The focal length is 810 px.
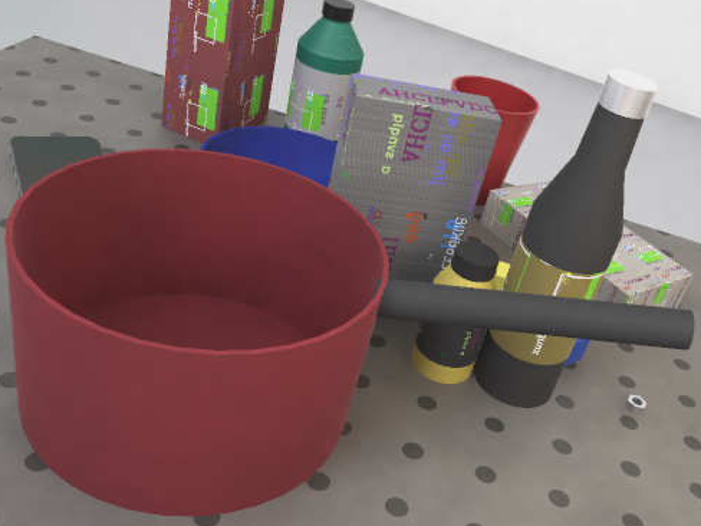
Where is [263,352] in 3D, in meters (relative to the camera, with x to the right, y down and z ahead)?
(-0.040, 0.041, 0.377)

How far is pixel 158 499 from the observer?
0.424 metres

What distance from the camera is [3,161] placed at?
69.4 centimetres

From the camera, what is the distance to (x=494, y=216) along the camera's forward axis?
0.752 m

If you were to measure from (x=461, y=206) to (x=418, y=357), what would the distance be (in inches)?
4.33

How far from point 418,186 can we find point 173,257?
6.88 inches

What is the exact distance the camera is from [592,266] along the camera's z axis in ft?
1.621

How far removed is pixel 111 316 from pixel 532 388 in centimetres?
28.6

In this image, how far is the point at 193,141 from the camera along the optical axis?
79.2 centimetres

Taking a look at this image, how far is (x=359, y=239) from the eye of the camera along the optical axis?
1.651 ft

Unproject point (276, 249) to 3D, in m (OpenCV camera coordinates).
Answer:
(-0.050, -0.009, 0.559)

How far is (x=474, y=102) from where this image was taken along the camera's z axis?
1.792ft

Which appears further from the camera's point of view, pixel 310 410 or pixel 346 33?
pixel 346 33

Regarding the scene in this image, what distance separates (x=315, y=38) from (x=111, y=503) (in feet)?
1.609

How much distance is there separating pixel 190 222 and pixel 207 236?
16mm

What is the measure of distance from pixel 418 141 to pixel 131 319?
0.735 ft

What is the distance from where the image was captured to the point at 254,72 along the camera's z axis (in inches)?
31.36

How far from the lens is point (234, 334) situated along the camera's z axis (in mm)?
559

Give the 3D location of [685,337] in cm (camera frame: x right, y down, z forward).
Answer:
(17.8, 3.9, 41.8)
